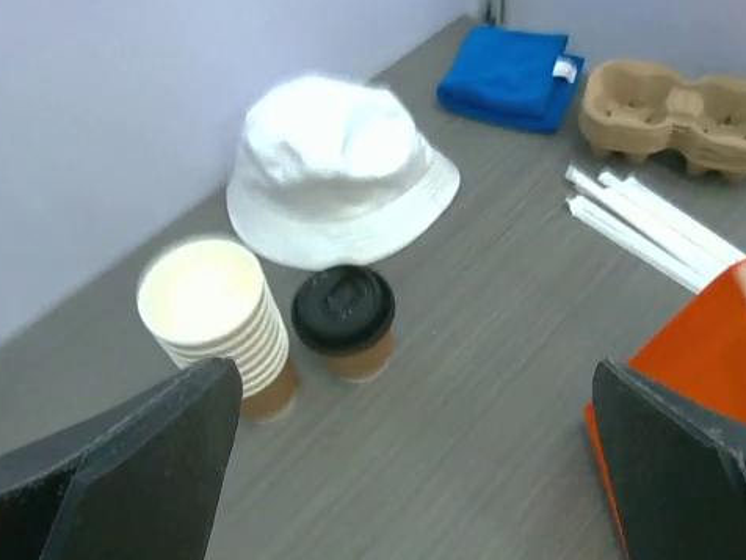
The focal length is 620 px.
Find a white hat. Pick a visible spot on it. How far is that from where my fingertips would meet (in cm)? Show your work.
Where the fingertips would meet: at (415, 375), depth ≈ 14.9 cm
White hat: at (339, 182), depth ≈ 60.8 cm
Ahead = object depth − fingertip depth = 60.8 − 14.9 = 45.9 cm
Right of the fingertips ≈ -8.6 cm
Down from the fingertips ≈ -13.4 cm
Straight-line distance = √(ahead² + right² + down²) = √(45.9² + (-8.6)² + (-13.4)²) = 48.6 cm
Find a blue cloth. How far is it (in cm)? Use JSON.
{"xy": [499, 83], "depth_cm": 75.9}
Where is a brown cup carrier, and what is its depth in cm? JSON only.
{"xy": [726, 123], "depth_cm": 69.3}
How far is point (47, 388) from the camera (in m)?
0.605
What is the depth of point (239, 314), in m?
0.425
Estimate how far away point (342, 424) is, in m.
0.568
